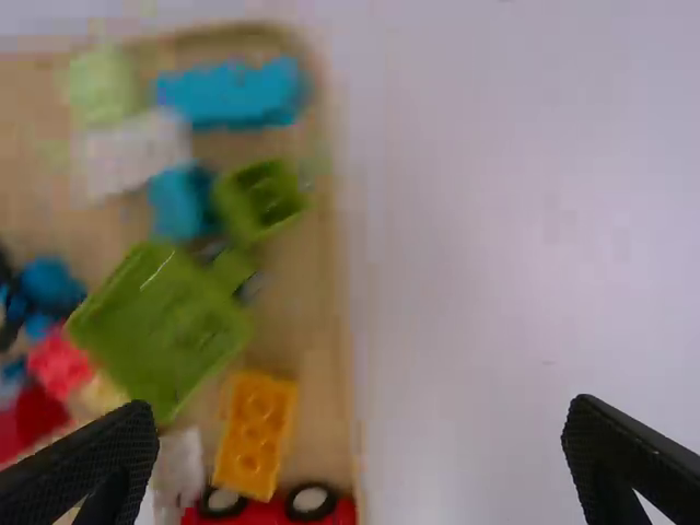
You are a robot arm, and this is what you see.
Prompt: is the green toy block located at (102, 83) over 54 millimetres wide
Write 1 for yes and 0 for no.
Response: 0

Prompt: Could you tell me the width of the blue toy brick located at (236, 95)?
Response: 31 millimetres

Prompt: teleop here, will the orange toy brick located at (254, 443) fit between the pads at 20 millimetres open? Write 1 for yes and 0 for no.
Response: 0

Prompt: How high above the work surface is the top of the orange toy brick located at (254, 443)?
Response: 23 millimetres

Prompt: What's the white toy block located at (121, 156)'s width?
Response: 34 millimetres

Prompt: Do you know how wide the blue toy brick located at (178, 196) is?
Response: 27 millimetres

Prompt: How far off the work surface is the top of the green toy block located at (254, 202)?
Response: 28 millimetres

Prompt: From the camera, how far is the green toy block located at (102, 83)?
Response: 220 millimetres

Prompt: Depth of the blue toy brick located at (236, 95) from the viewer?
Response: 202 millimetres

